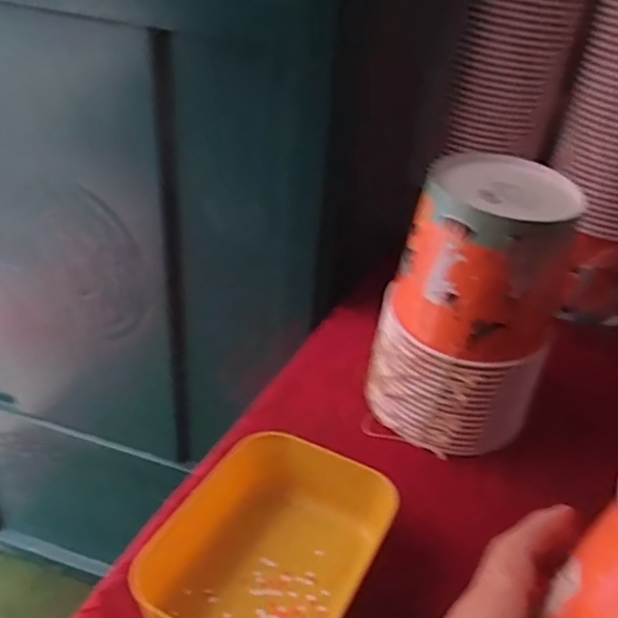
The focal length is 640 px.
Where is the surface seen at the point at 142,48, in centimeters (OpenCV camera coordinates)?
(-17.9, -27.9, 74.6)

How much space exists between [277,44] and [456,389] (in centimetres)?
38.6

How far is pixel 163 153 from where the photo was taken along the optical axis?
31.35 inches

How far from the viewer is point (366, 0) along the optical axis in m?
0.820

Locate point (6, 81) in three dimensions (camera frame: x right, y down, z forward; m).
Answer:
(-0.363, -0.269, 0.832)

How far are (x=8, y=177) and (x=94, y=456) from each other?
46.8cm

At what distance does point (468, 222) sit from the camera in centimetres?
51.8

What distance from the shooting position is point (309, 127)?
703 mm

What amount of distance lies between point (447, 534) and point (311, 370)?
0.218 meters

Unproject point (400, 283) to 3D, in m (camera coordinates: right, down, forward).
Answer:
(0.085, -0.021, 0.598)

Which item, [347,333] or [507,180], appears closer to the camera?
[507,180]

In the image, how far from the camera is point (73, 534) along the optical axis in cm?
124.1

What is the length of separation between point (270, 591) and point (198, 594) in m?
0.054

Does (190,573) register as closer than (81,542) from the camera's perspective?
Yes

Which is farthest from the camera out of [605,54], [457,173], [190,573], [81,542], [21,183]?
[81,542]

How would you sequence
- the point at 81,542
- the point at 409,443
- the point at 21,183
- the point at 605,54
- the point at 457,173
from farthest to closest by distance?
1. the point at 81,542
2. the point at 21,183
3. the point at 605,54
4. the point at 409,443
5. the point at 457,173

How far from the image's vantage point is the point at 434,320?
1.846 ft

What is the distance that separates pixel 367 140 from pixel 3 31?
17.96 inches

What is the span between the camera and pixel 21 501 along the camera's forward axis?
1286 millimetres

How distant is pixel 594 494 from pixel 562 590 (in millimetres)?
359

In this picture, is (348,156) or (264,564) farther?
(348,156)

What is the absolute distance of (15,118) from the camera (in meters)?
0.846

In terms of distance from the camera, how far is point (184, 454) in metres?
1.026
